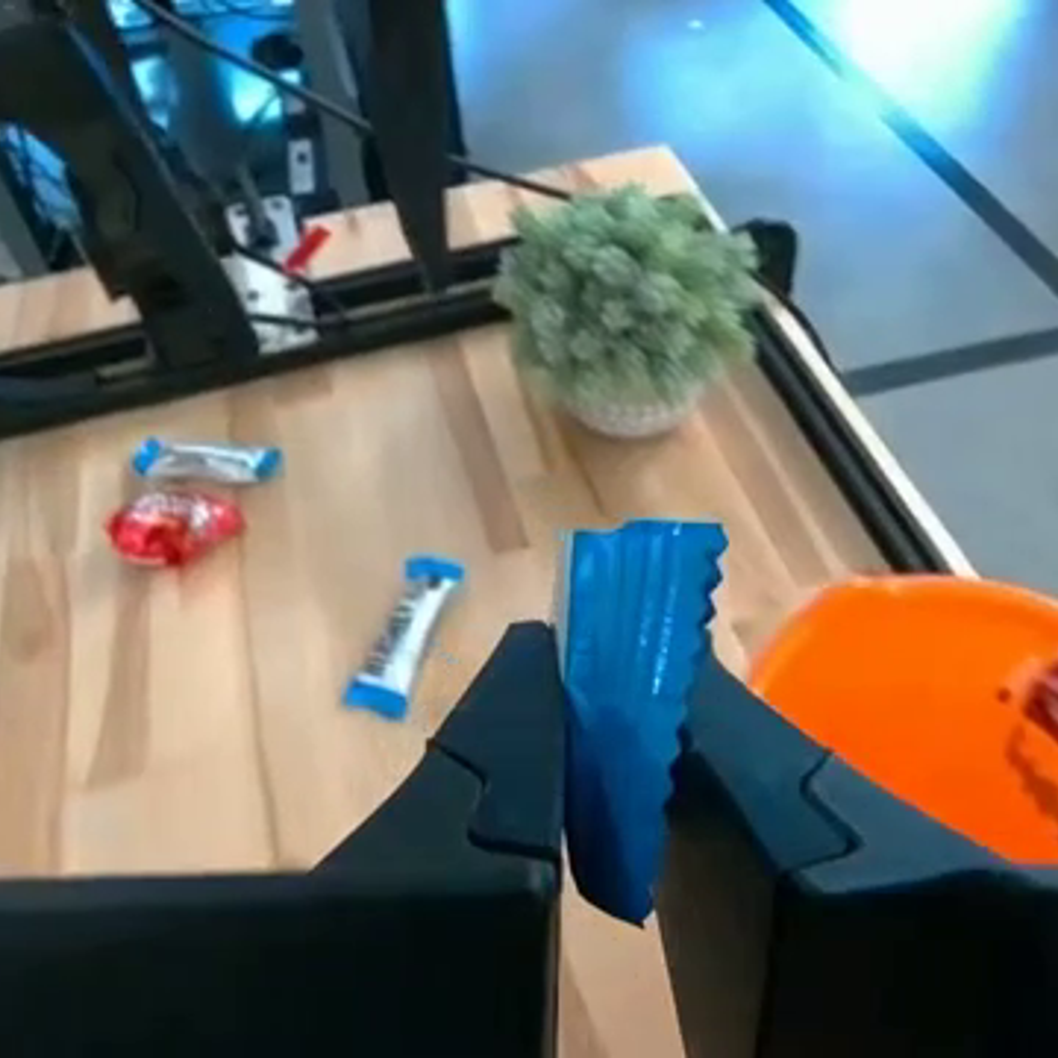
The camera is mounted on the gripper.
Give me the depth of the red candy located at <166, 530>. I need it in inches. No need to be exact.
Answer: About 22 in from the camera.
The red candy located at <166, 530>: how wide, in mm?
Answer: It measures about 44 mm.
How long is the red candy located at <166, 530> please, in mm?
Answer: 72 mm, roughly.
